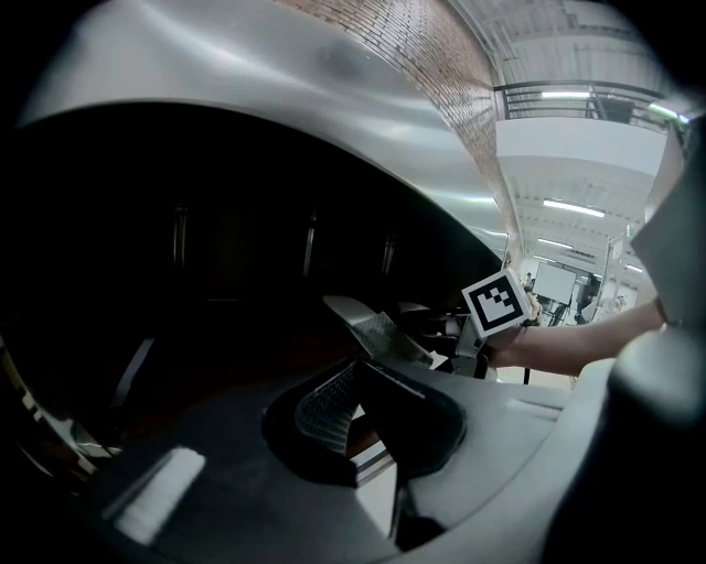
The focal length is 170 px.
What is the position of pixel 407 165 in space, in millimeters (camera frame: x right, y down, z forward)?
(32, -68, 85)

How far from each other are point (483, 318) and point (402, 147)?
0.662 feet

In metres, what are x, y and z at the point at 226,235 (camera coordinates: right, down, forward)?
(-0.329, -0.115, 0.362)

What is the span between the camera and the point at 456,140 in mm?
104

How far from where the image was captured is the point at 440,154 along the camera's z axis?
0.098 meters

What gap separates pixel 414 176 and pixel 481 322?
184 mm

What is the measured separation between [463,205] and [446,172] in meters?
0.050

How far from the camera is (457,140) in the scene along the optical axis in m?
0.105

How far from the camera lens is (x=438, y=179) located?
4.11 inches

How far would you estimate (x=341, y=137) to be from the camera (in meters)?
0.060

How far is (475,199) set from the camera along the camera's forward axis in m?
0.152

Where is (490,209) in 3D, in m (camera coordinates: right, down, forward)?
(0.194, -0.100, 0.188)

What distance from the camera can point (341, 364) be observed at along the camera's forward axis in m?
0.093

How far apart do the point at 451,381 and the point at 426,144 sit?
13.8 cm

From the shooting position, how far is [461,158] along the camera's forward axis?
0.114 meters

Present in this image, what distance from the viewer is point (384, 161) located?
0.252 ft
